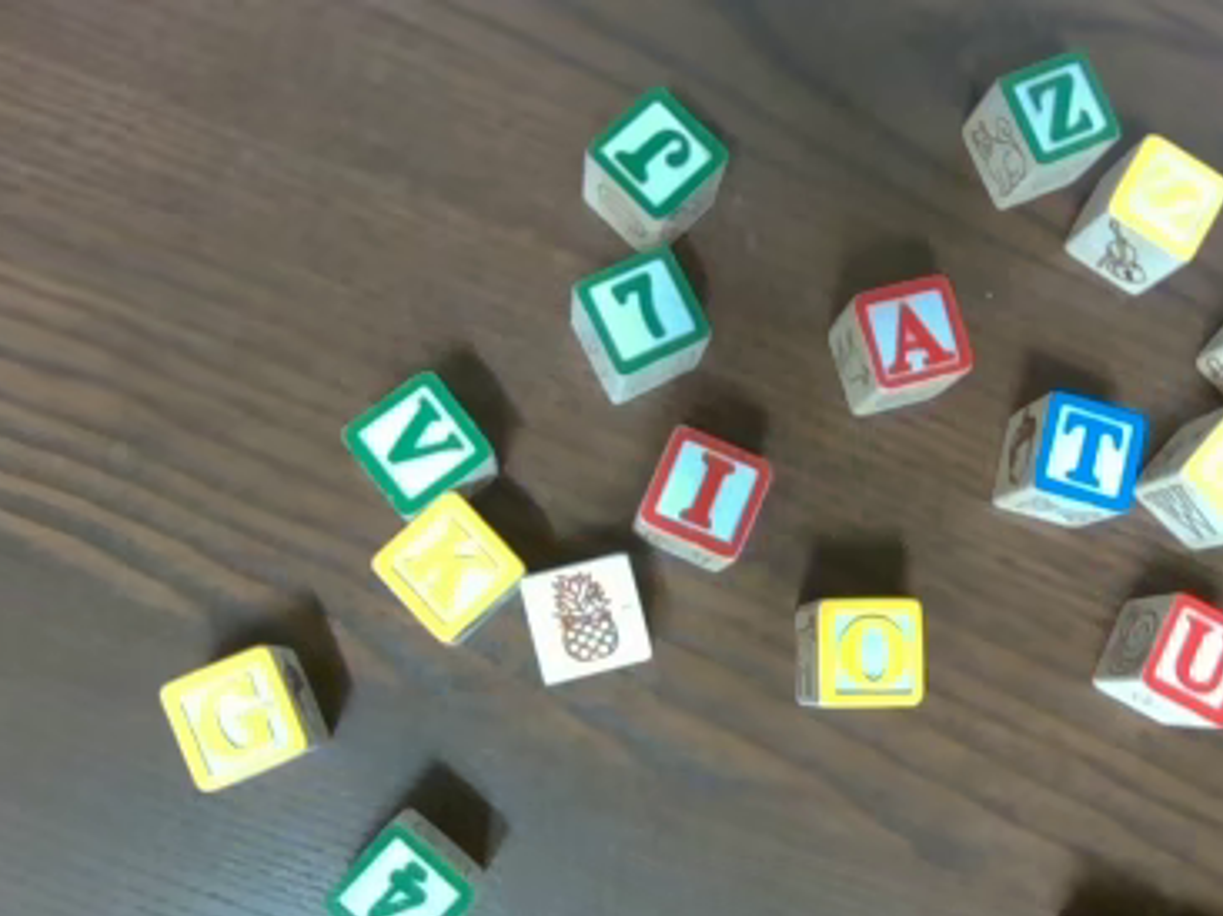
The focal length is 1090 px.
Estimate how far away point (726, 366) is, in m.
0.333
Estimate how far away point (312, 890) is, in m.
0.310
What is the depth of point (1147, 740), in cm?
33.8
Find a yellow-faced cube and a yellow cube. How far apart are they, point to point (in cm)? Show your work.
Yellow-faced cube: pixel (449, 566), depth ~ 29.1 cm
Yellow cube: pixel (857, 633), depth ~ 30.1 cm
Gap in the image plane ~ 11.2 cm
Depth gap = 30.1 - 29.1 = 1.0 cm
Distance = sqrt(gap in the image plane**2 + depth gap**2) = sqrt(11.2**2 + 1.0**2) = 11.2 cm
